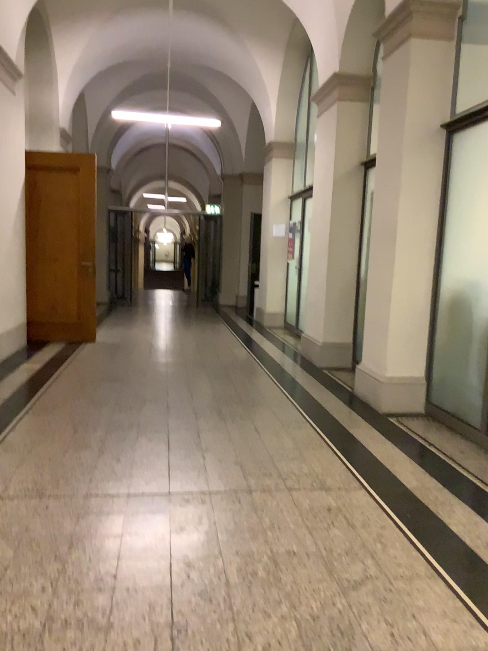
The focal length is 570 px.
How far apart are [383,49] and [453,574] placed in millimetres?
3969

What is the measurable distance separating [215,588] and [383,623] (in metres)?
0.58

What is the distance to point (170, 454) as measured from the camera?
3.27 meters

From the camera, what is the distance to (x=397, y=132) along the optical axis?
4.38 m

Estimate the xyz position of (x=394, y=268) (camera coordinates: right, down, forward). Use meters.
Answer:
(1.18, -0.45, 4.44)

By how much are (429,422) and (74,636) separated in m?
3.06

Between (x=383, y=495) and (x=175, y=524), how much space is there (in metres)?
1.08

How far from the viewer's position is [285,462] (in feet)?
10.6

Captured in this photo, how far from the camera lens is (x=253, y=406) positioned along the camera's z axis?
4.37m

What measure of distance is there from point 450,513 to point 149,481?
1.47 meters

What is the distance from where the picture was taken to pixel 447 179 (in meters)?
4.18

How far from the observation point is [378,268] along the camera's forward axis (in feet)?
15.3

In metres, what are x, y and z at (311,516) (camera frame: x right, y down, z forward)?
(0.31, 0.87, 2.59)

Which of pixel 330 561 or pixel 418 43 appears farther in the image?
pixel 418 43

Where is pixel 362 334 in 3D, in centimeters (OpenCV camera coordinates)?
(103, 8, 492)

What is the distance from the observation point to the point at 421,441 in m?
3.73

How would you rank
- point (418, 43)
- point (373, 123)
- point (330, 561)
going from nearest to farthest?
point (330, 561)
point (418, 43)
point (373, 123)

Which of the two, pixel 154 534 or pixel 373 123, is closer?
pixel 154 534

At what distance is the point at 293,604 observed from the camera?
6.32 ft

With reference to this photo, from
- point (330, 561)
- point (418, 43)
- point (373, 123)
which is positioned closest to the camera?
point (330, 561)

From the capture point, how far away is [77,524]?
239 centimetres

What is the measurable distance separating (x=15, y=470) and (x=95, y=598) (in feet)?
4.19
